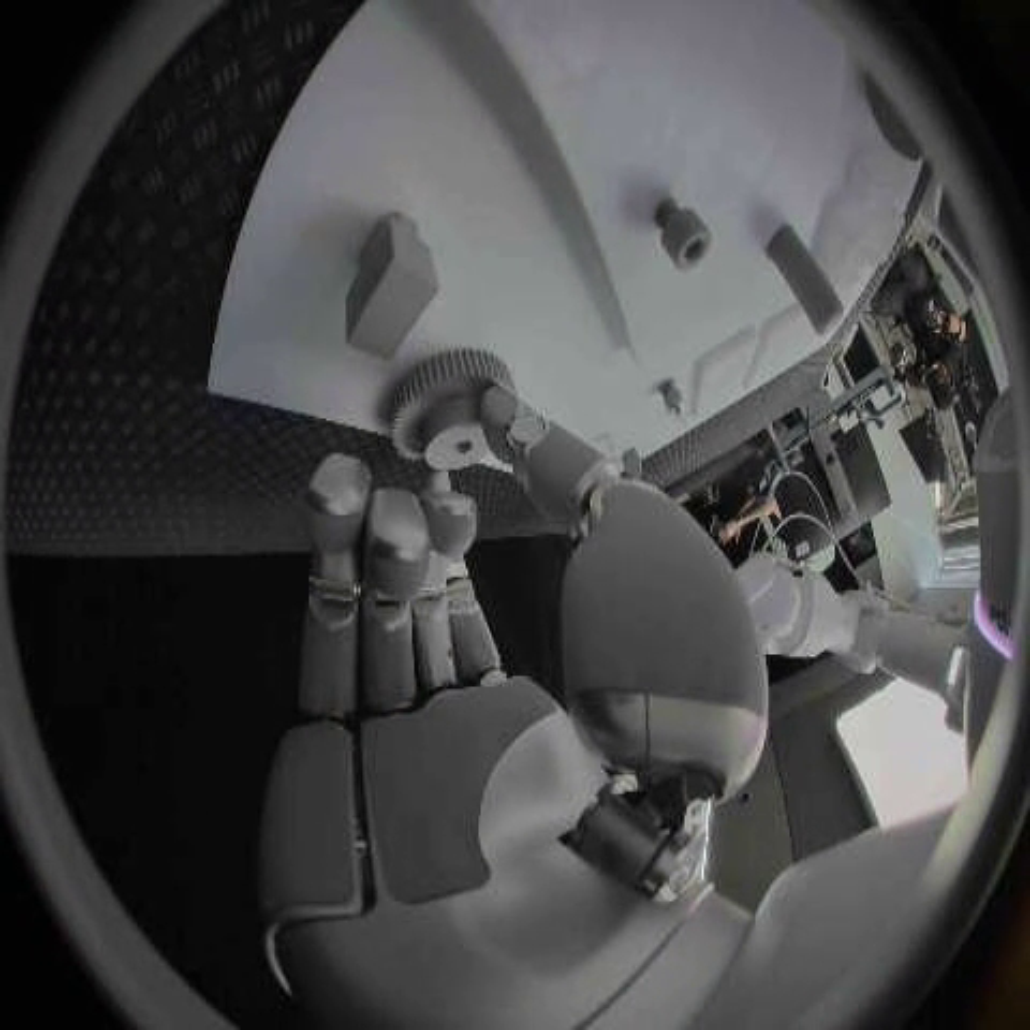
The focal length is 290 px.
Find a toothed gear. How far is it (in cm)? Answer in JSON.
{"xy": [449, 376], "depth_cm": 10.4}
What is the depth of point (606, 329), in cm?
12.1
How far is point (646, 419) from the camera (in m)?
0.23
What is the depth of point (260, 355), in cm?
6.9
